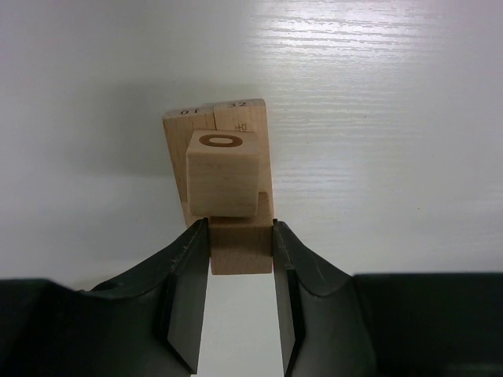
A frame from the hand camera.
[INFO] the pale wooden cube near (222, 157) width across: 2.8 centimetres
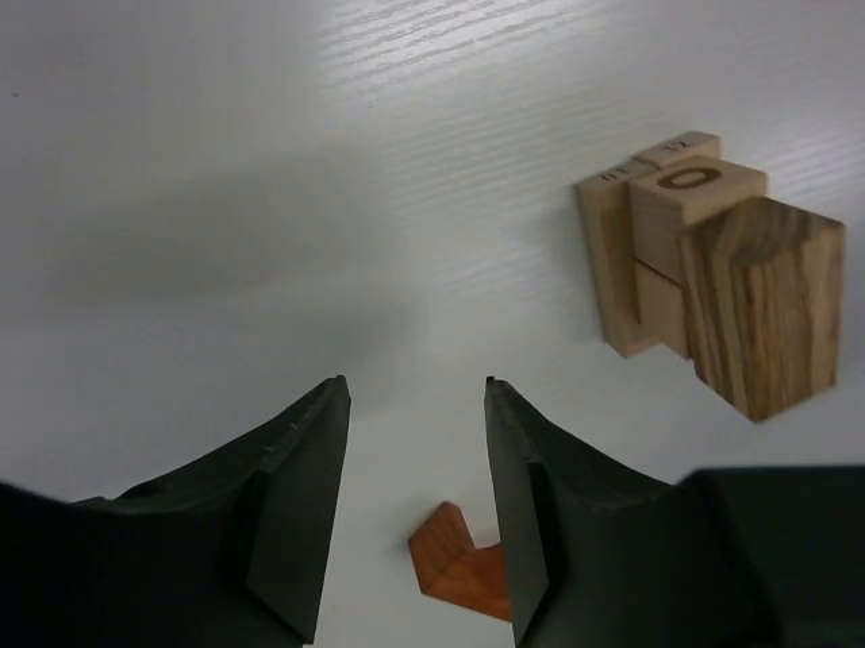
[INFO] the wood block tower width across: 8.9 centimetres
